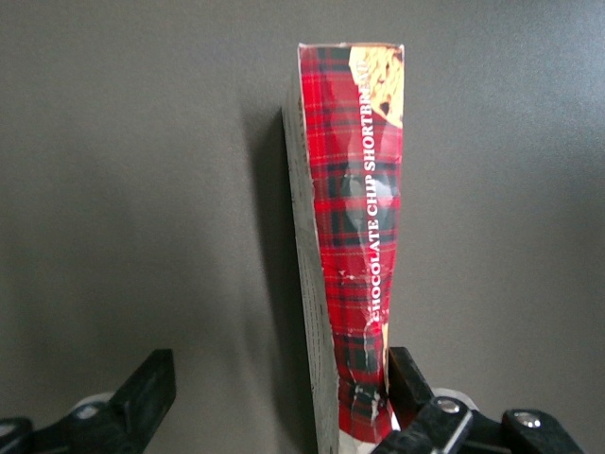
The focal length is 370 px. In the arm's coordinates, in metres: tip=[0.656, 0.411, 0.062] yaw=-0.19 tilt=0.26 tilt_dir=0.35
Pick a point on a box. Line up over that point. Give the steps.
Box: pixel (364, 247)
Where the gripper would land: (263, 317)
Gap right in the image ~ 0.026 m
Gap up in the image ~ 0.047 m
Image right, in the arm's axes = (cos(yaw), sin(yaw)) = (cos(-0.19), sin(-0.19)) = (0.982, -0.189)
Image up, in the arm's axes = (-sin(yaw), cos(yaw)) = (0.189, 0.982)
Move = gap right * image right + gap up * image up = 0.026 * (0.982, -0.189) + 0.047 * (0.189, 0.982) = (0.034, 0.041) m
Goal = tip + move = (0.656, 0.411) + (0.034, 0.041) = (0.690, 0.452) m
Length of the move = sqrt(0.034**2 + 0.041**2) = 0.053 m
Lined up already (within 0.02 m)? 0.053 >= 0.02, so no
